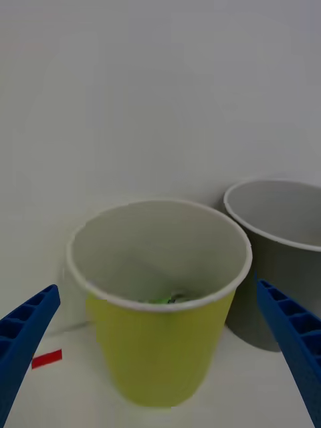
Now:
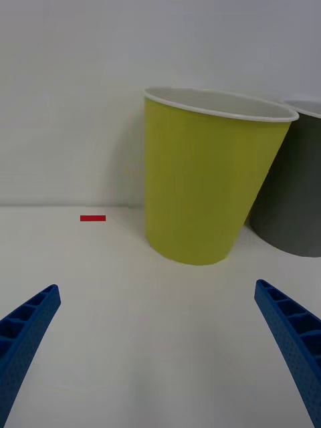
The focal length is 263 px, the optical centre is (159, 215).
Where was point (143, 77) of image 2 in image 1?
[71, 201]
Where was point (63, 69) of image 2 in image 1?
out of view
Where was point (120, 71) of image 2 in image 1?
[42, 202]
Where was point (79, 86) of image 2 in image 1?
out of view
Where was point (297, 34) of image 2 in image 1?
[232, 124]
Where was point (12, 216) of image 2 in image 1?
out of view
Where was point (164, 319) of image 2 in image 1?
out of view
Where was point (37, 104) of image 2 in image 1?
out of view
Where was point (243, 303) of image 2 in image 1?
out of view
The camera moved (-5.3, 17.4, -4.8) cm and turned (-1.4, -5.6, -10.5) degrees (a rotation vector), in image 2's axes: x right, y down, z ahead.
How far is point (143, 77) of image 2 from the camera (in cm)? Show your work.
Same point in image 1: (71, 201)
Lens distortion: small
Without the rotation = (71, 201) rotated by (1.4, 5.6, 10.5) degrees = (103, 182)
Disparity in y = 182 - 77 = 105 px
Pixels from centre = 182 - 215 = -33 px
Depth = (focal length × move down - pixels from centre × move ahead) / disparity = (263 × 17.4 - (-33) × (-4.8)) / 105 = (4576.2 - 158.4) / 105 = 4417.8 / 105 = 42.1 cm
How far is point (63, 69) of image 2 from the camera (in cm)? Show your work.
Same point in image 1: out of view, so can't triangulate
Estimated depth ≈ 39.2 cm
